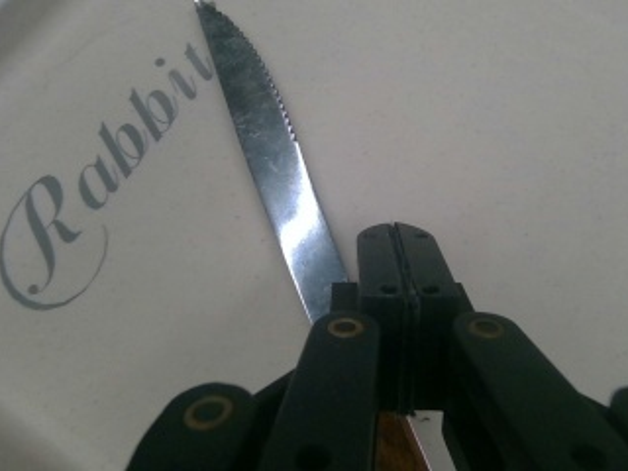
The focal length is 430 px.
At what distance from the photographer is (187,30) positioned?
136 millimetres

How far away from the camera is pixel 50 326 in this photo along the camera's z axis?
11.6cm

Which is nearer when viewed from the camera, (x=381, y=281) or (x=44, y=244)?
(x=381, y=281)

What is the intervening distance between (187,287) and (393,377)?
0.210 ft

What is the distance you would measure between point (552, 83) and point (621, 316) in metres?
0.07

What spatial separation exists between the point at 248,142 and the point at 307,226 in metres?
0.03

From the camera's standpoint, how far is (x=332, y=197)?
122mm

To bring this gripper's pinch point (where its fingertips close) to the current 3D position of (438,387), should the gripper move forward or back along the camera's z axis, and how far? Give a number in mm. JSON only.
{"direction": "back", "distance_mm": 36}

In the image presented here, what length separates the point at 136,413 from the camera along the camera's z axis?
0.11 meters

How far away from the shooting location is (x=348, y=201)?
0.398 feet

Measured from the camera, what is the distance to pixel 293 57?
13.3 cm

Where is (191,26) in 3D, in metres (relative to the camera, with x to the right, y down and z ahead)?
(-0.038, -0.066, 0.137)

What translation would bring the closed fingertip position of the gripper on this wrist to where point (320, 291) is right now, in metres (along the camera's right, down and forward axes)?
(-0.017, 0.008, 0.003)

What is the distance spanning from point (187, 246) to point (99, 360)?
36 millimetres

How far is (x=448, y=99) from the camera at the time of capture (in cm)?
12.8

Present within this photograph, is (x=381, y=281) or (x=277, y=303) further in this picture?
(x=277, y=303)

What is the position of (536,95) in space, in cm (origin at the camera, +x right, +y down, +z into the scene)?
(6.9, -4.4, 12.7)

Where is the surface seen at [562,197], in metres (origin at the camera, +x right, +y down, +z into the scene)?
(0.073, -0.011, 0.119)

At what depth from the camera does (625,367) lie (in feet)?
0.35

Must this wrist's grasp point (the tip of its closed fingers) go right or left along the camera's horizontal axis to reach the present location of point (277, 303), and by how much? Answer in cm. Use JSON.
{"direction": "left", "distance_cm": 2.8}

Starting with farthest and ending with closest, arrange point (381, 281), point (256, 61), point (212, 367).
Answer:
1. point (256, 61)
2. point (212, 367)
3. point (381, 281)

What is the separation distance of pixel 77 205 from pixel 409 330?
0.10 m

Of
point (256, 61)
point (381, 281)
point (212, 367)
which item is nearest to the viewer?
point (381, 281)

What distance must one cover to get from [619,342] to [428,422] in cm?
6.2

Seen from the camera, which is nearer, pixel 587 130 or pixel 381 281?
pixel 381 281

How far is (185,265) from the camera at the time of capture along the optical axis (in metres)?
0.12

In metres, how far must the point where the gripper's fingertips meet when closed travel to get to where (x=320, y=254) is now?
0.02
